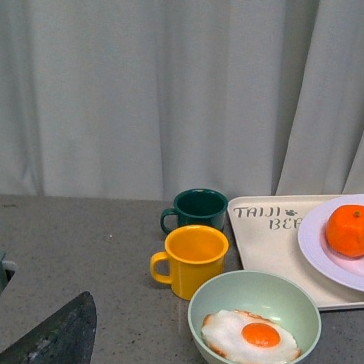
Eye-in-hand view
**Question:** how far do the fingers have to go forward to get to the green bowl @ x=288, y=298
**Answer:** Along where the gripper points, the separation between its tips and the green bowl @ x=288, y=298 is 27.1 cm.

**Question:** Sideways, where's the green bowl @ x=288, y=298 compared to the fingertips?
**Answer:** Seen from the wrist camera, the green bowl @ x=288, y=298 is offset from the fingertips by 6.4 cm to the right.

